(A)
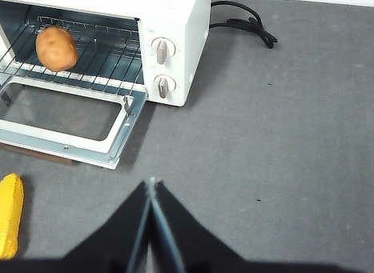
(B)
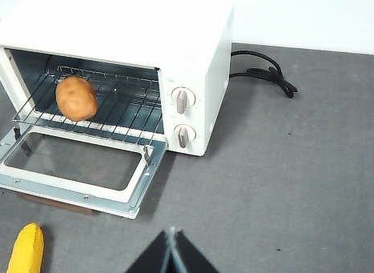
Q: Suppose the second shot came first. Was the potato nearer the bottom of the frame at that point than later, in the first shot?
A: Yes.
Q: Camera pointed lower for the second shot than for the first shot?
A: No.
